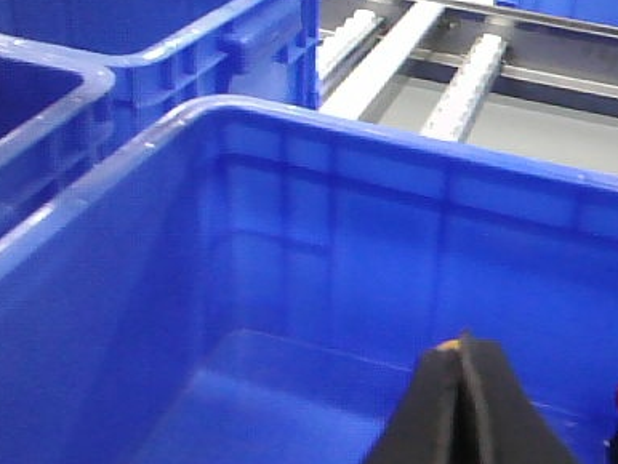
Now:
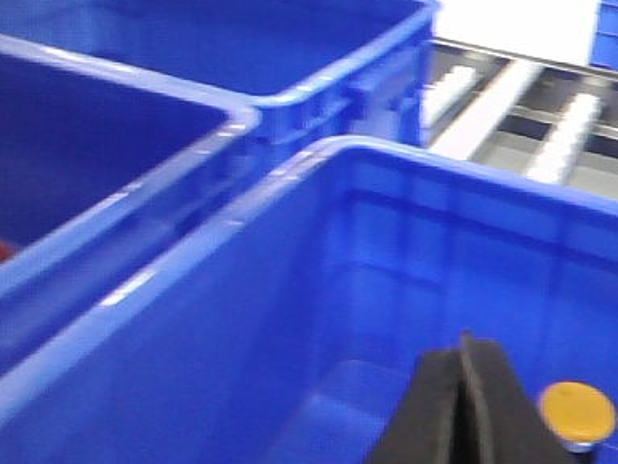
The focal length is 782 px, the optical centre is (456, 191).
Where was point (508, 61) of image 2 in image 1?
[410, 3]
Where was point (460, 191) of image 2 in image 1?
[340, 149]
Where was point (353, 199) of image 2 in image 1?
[225, 163]
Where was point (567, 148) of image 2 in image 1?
[471, 91]
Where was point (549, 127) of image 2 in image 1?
[455, 70]
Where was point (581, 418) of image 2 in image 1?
hidden
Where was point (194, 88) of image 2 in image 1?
[42, 50]
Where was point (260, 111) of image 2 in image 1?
[119, 72]
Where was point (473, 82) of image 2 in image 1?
[373, 26]
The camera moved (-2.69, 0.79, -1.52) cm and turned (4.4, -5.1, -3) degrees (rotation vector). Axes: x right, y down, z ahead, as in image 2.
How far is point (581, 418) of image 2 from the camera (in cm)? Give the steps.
Same point in image 1: hidden, so can't triangulate
Depth by eye ≈ 38.3 cm
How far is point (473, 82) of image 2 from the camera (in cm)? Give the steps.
Same point in image 1: (373, 26)
Lens distortion: small
With the camera's turn undone = (373, 26) rotated by (-4.4, 5.1, 3) degrees = (451, 86)
Disparity in x = 451 - 473 = -22 px
Pixels from centre = 451 - 456 = -5 px
Depth = (focal length × move right - pixels from centre × move ahead) / disparity = (782 × (-2.69) - (-5) × (-1.52)) / (-22) = (-2103.58 - 7.6) / (-22) = -2111.18 / (-22) = 96.0 cm
